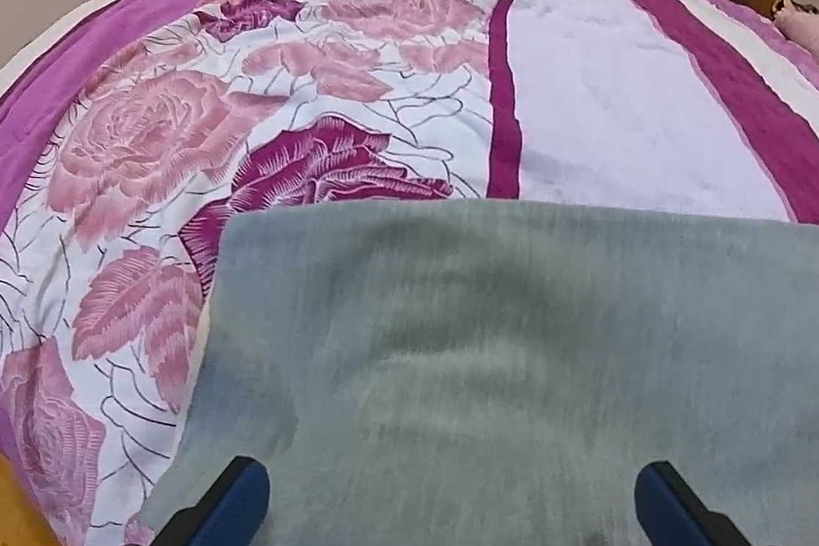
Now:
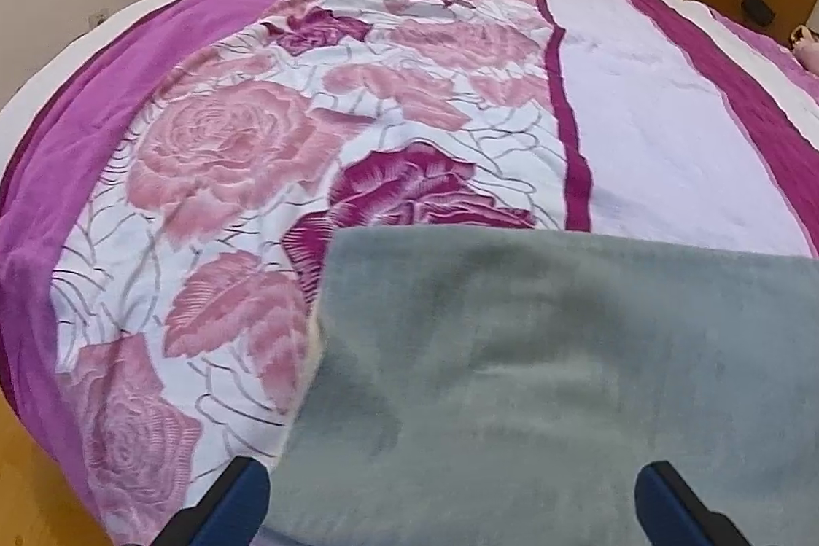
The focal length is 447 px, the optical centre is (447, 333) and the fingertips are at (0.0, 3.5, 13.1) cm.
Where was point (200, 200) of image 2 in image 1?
[109, 197]
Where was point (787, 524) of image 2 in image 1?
[767, 523]
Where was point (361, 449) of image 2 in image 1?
[248, 451]
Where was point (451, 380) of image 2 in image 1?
[350, 372]
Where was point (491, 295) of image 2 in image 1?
[394, 276]
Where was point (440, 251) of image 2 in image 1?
[336, 231]
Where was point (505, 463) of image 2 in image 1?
[398, 468]
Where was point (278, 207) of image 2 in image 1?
[178, 198]
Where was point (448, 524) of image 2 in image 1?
[327, 536]
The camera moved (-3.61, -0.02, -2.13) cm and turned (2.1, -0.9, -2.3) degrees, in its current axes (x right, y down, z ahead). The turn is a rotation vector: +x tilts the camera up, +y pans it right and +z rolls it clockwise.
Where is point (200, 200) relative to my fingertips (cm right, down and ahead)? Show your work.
In image 1: (109, 197)
Lens distortion: too large to triangulate
Depth by eye: about 18.9 cm
Right of the camera: about -12.1 cm
Down from the camera: about -6.6 cm
From the fingertips = (right, down, depth) - fingertips = (-12.1, -6.6, 18.9) - (0.0, 3.5, 13.1) = (-12.1, -10.1, 5.8) cm
Would the fingertips close on that exact spot? no
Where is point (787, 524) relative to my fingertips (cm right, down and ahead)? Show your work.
In image 1: (767, 523)
Lens distortion: too large to triangulate
Depth by eye: about 14.9 cm
Right of the camera: about 15.9 cm
Down from the camera: about 8.9 cm
From the fingertips = (right, down, depth) - fingertips = (15.9, 8.9, 14.9) - (0.0, 3.5, 13.1) = (15.9, 5.4, 1.8) cm
Would the fingertips close on that exact spot? no
